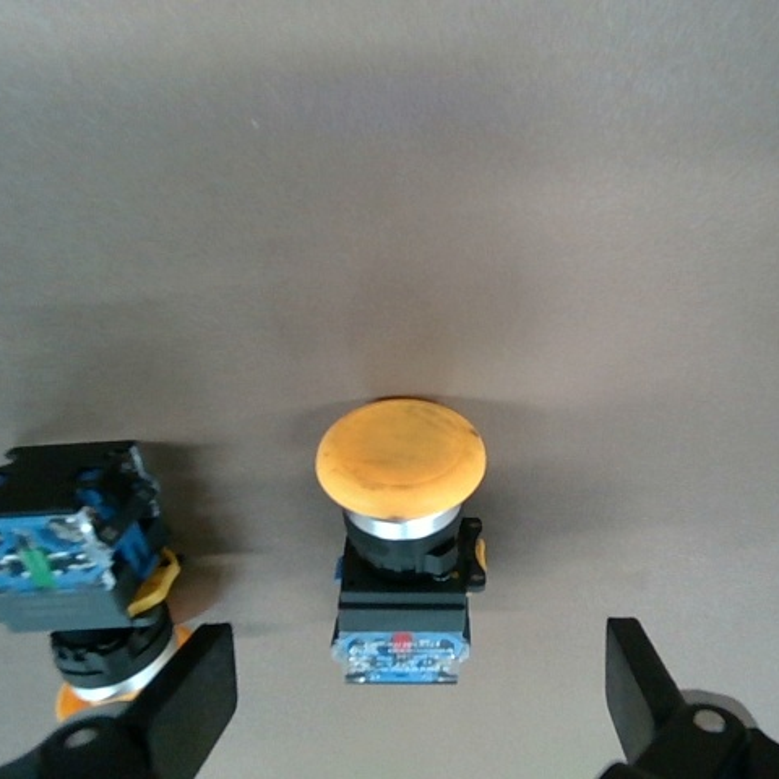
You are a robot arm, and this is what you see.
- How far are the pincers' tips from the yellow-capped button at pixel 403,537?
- 3.6 centimetres.
